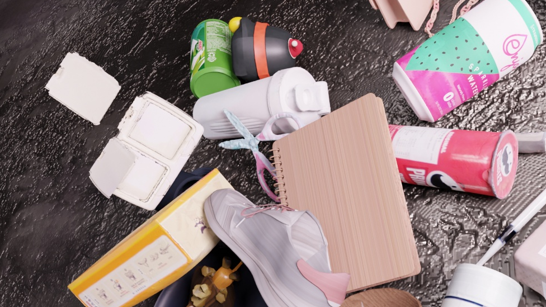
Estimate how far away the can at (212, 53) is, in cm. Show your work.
Edge pixels: (205, 19), (217, 92)
Real size across the line of sight ≈ 12.8 cm
Size in pixels = √((217 − 205)² + (92 − 19)²) = 74 px
Focal length ≈ 510 px
Distance from the camera = focal length × real size / size in pixels = 510 × 12.8 / 74 = 88.2 cm
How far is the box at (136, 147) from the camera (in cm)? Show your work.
Edge pixels: (46, 86), (181, 170)
Real size across the line of sight ≈ 20.1 cm
Size in pixels = √((181 − 46)² + (170 − 86)²) = 159 px
Distance from the camera = focal length × real size / size in pixels = 510 × 20.1 / 159 = 64.5 cm
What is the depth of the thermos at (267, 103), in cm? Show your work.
Edge pixels: (203, 129), (328, 87)
Real size across the line of sight ≈ 19.7 cm
Size in pixels = √((328 − 203)² + (129 − 87)²) = 132 px
Distance from the camera = focal length × real size / size in pixels = 510 × 19.7 / 132 = 76.1 cm
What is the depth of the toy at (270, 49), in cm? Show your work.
Edge pixels: (230, 48), (303, 48)
Real size across the line of sight ≈ 11.7 cm
Size in pixels = 303 − 230 = 73 px
Distance from the camera = focal length × real size / size in pixels = 510 × 11.7 / 73 = 81.7 cm
